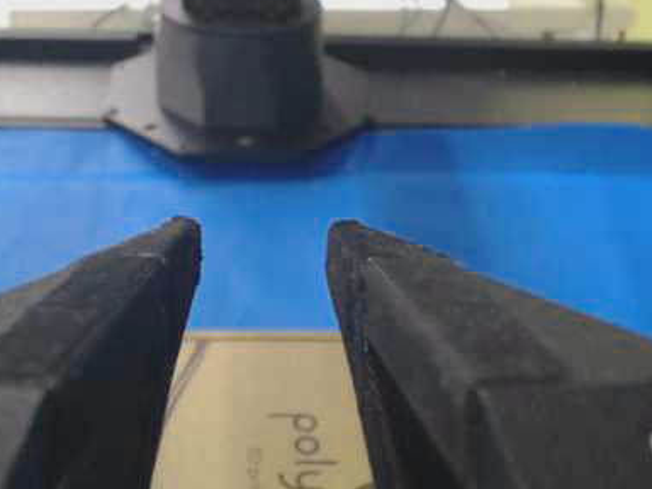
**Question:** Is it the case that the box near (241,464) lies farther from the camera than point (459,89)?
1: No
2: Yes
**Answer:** 1

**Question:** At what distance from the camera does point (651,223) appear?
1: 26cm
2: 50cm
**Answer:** 2

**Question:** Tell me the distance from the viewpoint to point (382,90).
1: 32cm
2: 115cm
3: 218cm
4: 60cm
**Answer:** 4

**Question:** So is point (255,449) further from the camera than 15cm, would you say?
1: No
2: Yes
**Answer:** 2

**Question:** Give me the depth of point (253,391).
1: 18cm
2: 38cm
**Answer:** 2

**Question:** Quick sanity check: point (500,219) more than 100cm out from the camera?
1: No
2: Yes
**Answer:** 1

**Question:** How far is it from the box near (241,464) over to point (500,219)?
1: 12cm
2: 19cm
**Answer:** 2

